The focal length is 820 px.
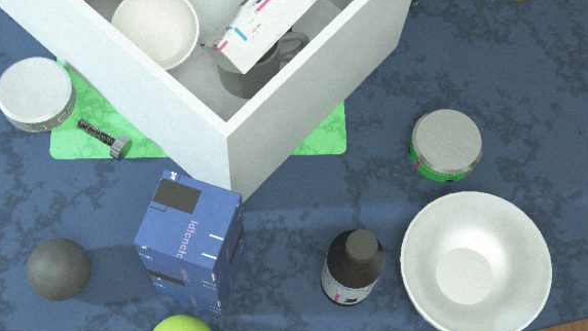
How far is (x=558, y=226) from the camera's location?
37.73 inches

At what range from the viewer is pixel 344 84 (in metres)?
0.96

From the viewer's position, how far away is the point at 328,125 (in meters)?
0.99

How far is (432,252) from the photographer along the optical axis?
0.93 m

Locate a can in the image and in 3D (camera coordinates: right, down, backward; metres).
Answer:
(445, 144), at (0.177, -0.024, -0.952)

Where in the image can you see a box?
(192,241)

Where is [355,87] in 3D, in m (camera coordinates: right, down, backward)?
(0.075, -0.095, -1.008)

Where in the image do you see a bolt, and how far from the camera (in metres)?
[115, 144], 0.942 metres

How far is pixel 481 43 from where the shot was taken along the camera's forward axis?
1044 millimetres

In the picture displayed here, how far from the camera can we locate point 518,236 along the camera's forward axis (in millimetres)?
921

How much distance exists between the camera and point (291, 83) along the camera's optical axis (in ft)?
2.58

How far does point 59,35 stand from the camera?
91.7cm

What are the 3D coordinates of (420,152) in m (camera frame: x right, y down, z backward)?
(0.147, -0.015, -0.947)
